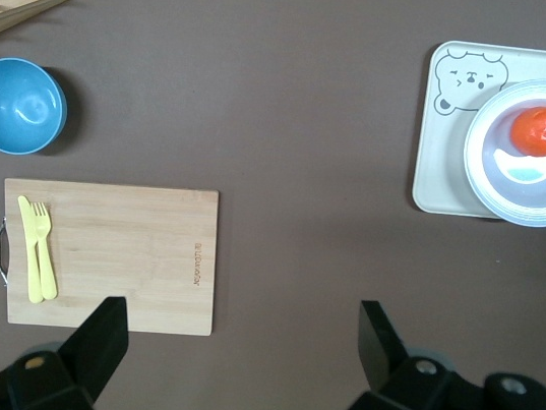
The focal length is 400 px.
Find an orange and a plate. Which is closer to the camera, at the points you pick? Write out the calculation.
Orange: at (540, 129), depth: about 55.6 cm
Plate: at (530, 199), depth: about 62.3 cm
Depths: 55.6 < 62.3
Closer: orange
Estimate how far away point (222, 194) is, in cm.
62.1
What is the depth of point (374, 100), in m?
0.608
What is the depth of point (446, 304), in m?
0.648
